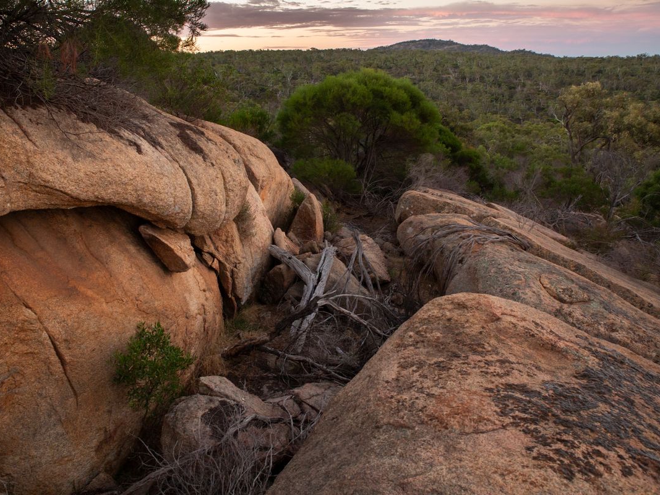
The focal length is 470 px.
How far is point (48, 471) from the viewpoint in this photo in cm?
348

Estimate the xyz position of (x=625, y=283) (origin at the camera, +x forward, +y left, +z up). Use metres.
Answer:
(6.57, -4.08, -0.49)

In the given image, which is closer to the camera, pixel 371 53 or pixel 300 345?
pixel 300 345

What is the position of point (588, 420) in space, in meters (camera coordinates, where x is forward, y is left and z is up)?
(2.53, -1.38, -0.92)

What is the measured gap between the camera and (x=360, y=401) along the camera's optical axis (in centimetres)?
299

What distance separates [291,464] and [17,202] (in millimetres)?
2743

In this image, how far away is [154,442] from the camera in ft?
14.0

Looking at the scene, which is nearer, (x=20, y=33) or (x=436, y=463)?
(x=436, y=463)

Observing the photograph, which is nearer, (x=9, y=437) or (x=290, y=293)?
(x=9, y=437)

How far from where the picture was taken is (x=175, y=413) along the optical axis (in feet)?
13.2

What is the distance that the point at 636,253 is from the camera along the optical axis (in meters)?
8.55

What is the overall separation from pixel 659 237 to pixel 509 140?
21.0 metres

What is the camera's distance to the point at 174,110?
25.9 feet

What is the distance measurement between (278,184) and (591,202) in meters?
11.4

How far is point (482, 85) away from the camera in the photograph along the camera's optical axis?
5322 centimetres

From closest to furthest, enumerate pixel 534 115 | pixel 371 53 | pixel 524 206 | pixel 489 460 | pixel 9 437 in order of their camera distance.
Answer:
pixel 489 460 < pixel 9 437 < pixel 524 206 < pixel 534 115 < pixel 371 53

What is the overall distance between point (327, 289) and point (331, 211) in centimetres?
406

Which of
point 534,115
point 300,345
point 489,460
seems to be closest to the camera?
point 489,460

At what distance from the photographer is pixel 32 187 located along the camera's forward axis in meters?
3.49

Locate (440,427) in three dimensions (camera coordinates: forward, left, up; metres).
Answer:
(2.53, -0.59, -0.96)

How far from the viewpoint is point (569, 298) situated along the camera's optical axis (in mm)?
5168

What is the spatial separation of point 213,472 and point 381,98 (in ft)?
43.2

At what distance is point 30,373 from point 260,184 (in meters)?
5.60
